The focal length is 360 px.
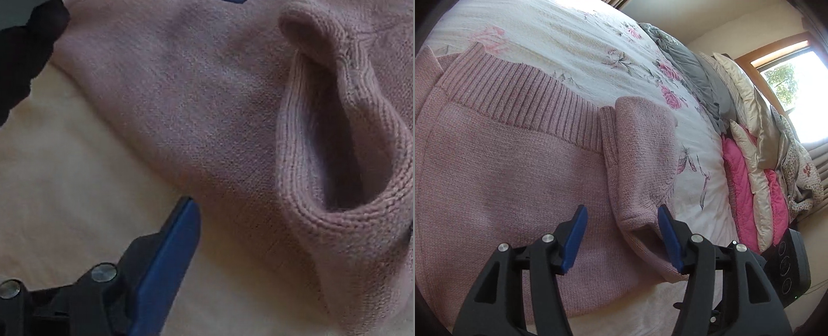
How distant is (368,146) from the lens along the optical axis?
12.5 cm

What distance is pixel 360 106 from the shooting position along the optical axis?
125 millimetres

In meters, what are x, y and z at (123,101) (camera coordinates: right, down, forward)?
(-0.061, -0.045, 0.250)

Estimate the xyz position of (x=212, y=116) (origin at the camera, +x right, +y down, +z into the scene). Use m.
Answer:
(0.004, -0.031, 0.212)

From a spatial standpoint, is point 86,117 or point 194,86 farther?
point 86,117

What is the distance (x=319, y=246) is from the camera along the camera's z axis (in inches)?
4.49

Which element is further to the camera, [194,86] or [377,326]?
[194,86]

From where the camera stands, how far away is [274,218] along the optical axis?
0.175 meters

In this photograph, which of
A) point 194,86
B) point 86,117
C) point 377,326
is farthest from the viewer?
point 86,117

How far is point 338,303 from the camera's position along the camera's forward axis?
0.442 feet

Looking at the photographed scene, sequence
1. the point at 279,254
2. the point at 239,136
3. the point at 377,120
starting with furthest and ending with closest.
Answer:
the point at 239,136
the point at 279,254
the point at 377,120

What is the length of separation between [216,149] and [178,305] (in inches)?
3.58

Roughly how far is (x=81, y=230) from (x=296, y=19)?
18.5cm

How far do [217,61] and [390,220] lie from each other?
0.154 meters

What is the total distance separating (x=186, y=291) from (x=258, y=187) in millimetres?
72

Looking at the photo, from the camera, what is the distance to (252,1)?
0.725 feet

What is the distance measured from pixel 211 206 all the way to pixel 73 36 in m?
0.192

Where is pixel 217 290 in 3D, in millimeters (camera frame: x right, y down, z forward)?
(3, 66, 186)

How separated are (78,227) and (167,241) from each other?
0.151m

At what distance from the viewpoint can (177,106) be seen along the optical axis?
9.01 inches

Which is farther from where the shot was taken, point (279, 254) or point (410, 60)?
point (279, 254)

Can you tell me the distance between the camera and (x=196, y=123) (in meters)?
0.219

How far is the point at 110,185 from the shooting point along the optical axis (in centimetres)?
23.4
